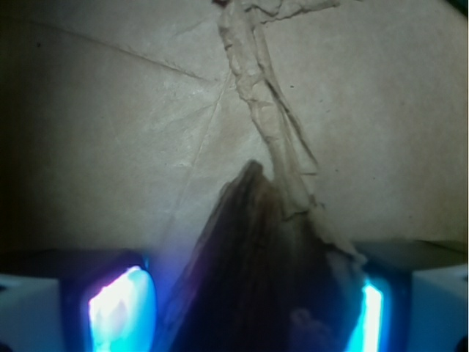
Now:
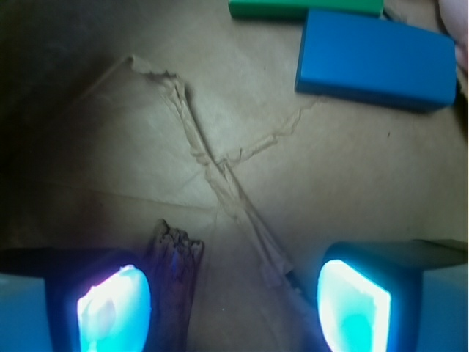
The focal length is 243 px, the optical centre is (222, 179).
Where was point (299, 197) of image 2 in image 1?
[356, 97]
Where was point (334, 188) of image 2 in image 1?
[410, 98]
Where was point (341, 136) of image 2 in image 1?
[429, 28]
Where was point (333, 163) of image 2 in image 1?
[414, 61]
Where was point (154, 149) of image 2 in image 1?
out of view
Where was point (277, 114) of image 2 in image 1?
out of view
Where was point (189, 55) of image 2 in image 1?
out of view
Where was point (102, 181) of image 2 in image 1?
[58, 12]
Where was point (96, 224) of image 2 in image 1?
[31, 76]
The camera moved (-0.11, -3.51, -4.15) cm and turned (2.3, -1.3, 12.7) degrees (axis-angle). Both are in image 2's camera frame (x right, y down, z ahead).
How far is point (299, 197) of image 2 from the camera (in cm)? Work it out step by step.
In image 1: (356, 97)
Lens distortion: small
Without the rotation = (356, 97) rotated by (-2.3, 1.3, -12.7) degrees = (341, 79)
Parallax in y = 79 - 197 = -118 px
Pixels from centre = 79 - 179 = -100 px
Depth = (focal length * move down - pixels from centre * move ahead) / parallax = (243 * (-3.51) - (-100) * (-4.15)) / (-118) = (-852.93 - 415) / (-118) = -1267.93 / (-118) = 10.7 cm
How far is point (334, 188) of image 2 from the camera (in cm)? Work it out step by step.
In image 1: (410, 98)
Lens distortion: too large to triangulate
Estimated depth ~ 10.4 cm
